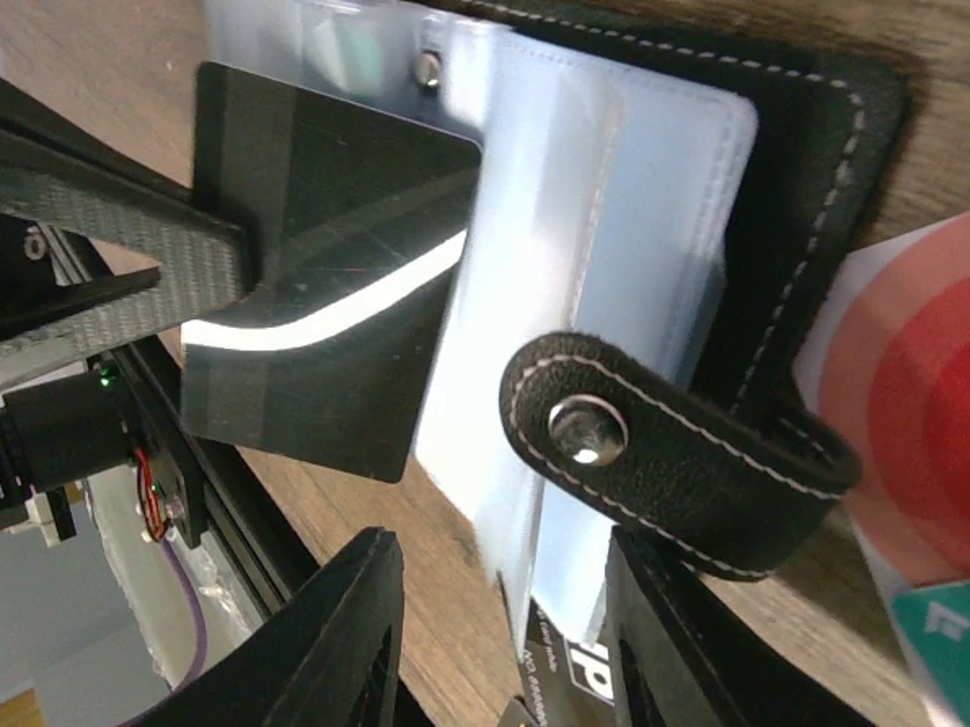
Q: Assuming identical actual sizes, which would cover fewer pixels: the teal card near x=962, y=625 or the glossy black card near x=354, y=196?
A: The glossy black card
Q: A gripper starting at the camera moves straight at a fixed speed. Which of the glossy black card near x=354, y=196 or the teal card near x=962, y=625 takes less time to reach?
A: The teal card
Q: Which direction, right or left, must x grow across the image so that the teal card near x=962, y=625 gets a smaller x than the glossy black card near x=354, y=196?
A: Left
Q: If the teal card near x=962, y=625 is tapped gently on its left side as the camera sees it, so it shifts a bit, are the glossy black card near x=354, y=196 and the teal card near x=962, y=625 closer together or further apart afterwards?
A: Further apart
